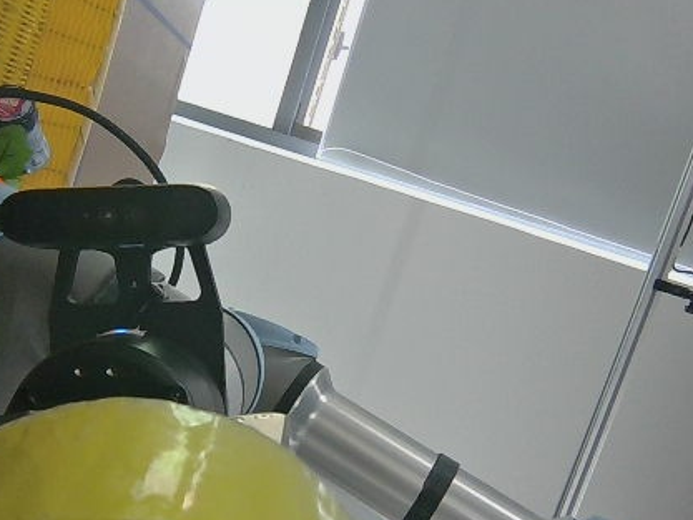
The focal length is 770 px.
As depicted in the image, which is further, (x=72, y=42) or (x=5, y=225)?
(x=72, y=42)

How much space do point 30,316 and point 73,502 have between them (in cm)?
25.9

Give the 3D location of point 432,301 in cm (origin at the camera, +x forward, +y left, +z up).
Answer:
(234.9, -26.0, -12.6)

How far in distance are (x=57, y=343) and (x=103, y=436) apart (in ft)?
0.690

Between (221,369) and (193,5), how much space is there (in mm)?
1113

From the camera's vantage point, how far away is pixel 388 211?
7.682ft

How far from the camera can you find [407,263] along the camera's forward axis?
2.347 meters

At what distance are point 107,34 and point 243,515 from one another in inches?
29.41

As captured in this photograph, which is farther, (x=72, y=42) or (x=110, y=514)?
(x=72, y=42)

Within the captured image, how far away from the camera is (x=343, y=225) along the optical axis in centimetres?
235.2

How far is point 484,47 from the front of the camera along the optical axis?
7.885ft

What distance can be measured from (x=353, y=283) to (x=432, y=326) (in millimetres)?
275

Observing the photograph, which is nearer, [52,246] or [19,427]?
[19,427]

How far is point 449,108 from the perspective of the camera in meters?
2.423

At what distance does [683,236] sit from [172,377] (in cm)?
125.2

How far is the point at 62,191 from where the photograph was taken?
296mm

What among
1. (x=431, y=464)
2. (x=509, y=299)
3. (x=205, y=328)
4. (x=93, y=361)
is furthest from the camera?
(x=509, y=299)

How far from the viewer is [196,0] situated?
1.321m

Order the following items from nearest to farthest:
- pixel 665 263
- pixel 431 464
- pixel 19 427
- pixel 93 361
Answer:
pixel 19 427
pixel 93 361
pixel 431 464
pixel 665 263

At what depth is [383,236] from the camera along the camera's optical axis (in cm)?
234.7

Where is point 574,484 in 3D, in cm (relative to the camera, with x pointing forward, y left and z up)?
(139.4, -40.7, -40.3)

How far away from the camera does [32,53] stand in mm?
748

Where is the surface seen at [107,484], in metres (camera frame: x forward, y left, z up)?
(0.114, 0.036, -0.034)
